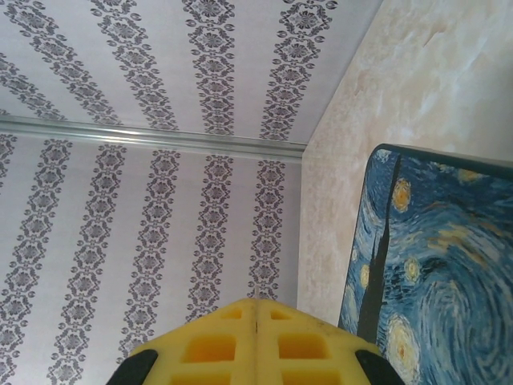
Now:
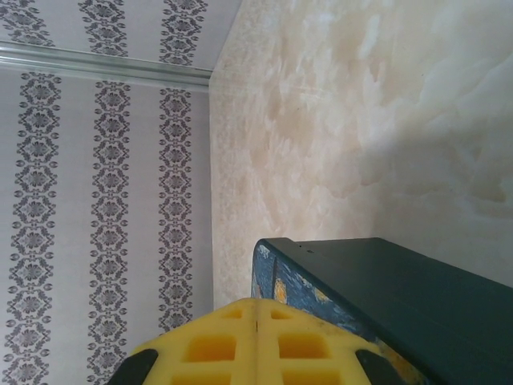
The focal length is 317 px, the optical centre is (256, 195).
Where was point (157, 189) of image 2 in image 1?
[249, 252]
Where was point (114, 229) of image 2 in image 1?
[208, 286]
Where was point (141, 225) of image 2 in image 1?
[232, 285]
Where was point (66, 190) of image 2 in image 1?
[174, 247]
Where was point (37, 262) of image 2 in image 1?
[145, 309]
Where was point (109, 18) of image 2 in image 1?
[221, 109]
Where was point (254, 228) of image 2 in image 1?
[336, 311]
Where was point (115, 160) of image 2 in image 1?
[215, 224]
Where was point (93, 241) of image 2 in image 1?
[190, 295]
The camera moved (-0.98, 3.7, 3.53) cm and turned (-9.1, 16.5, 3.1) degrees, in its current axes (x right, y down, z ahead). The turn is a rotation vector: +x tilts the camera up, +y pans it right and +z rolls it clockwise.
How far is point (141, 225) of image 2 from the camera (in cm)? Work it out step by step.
In image 1: (232, 285)
Lens distortion: small
With the camera's turn undone = (232, 285) rotated by (9.1, -16.5, -3.1) degrees = (142, 240)
Shift in y = 240 - 225 = 15 px
Pixels from centre = 240 - 195 = 45 px
Depth = (focal length * move down - pixels from centre * move ahead) / shift = (317 * 3.7 - 45 * 3.53) / 15 = (1172.9 - 158.85) / 15 = 1014.05 / 15 = 67.6 cm
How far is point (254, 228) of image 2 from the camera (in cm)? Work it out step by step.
In image 1: (336, 311)
Lens distortion: small
With the camera's turn undone = (336, 311) rotated by (9.1, -16.5, -3.1) degrees = (246, 252)
Shift in y = 252 - 228 = 24 px
Pixels from centre = 252 - 195 = 57 px
Depth = (focal length * move down - pixels from centre * move ahead) / shift = (317 * 3.7 - 57 * 3.53) / 24 = (1172.9 - 201.21) / 24 = 971.69 / 24 = 40.5 cm
